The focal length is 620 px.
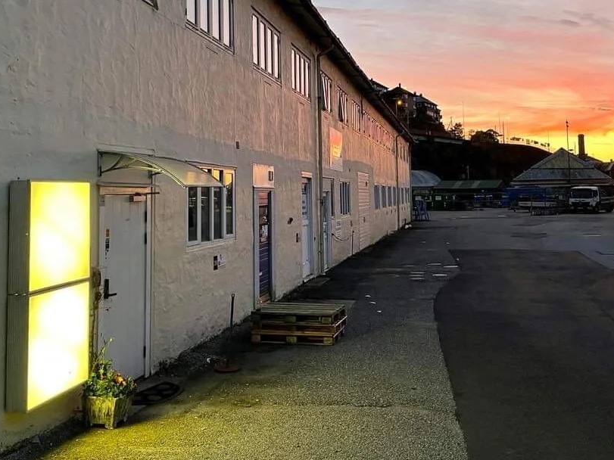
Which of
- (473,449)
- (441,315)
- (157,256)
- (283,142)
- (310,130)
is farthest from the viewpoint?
(310,130)

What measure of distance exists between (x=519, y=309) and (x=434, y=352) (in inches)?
156

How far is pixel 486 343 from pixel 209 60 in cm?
567

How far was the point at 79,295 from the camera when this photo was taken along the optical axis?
5476 mm

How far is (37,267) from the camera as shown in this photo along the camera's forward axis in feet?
16.5

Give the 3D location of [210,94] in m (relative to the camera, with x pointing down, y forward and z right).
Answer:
(-1.95, 9.09, -1.38)

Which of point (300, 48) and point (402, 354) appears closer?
point (402, 354)

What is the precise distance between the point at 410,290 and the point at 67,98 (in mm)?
9868

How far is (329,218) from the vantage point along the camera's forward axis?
17897 millimetres

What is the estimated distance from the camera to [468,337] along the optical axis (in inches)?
360

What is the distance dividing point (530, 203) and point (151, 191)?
58163mm

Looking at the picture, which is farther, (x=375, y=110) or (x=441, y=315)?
(x=375, y=110)

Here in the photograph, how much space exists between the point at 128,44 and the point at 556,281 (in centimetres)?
1185

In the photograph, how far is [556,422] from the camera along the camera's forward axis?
554 centimetres

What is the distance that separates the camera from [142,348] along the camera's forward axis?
7240 mm

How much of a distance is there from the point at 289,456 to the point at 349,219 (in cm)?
1682

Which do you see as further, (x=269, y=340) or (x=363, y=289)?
(x=363, y=289)

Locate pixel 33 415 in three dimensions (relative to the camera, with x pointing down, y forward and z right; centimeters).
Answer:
(154, 529, -225)

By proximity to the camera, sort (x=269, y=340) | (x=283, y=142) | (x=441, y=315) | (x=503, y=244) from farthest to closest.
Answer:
(x=503, y=244)
(x=283, y=142)
(x=441, y=315)
(x=269, y=340)

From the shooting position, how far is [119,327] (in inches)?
266

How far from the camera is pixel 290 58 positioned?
545 inches

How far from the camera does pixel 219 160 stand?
31.1 feet

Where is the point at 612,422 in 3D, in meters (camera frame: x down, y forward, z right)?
(1.74, 5.49, 2.75)
